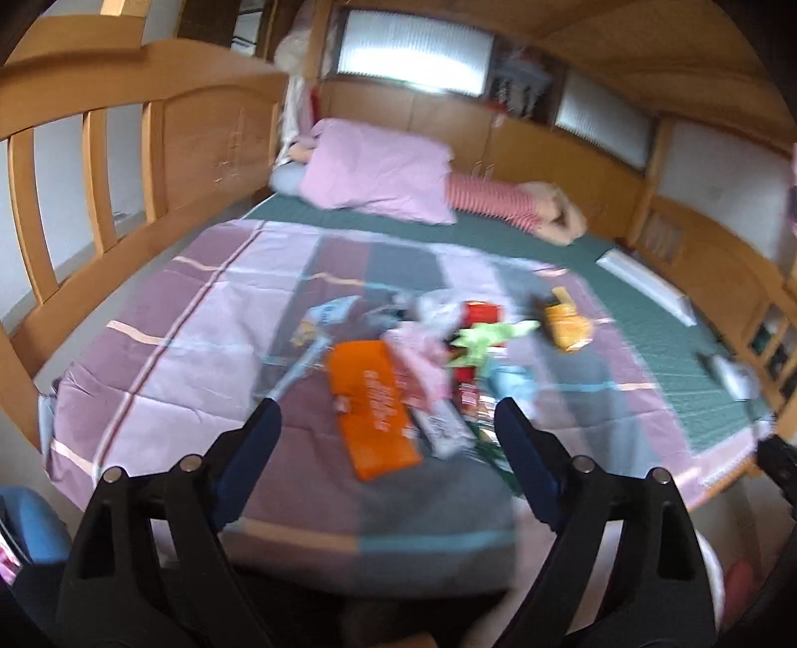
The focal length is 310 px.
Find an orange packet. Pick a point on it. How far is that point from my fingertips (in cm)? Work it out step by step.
Where the fingertips would meet: pixel (386, 400), depth ≈ 13.1 cm
Orange packet: pixel (374, 399), depth ≈ 29.1 cm
Forward = object depth − fingertip depth = 29.1 − 13.1 = 16.0 cm
Right of the fingertips ≈ -1.2 cm
Down from the fingertips ≈ 4.1 cm
Distance = √(forward² + right² + down²) = √(16.0² + (-1.2)² + 4.1²) = 16.6 cm
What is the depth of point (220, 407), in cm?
28.6
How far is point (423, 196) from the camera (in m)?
0.893
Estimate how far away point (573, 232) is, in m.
1.080
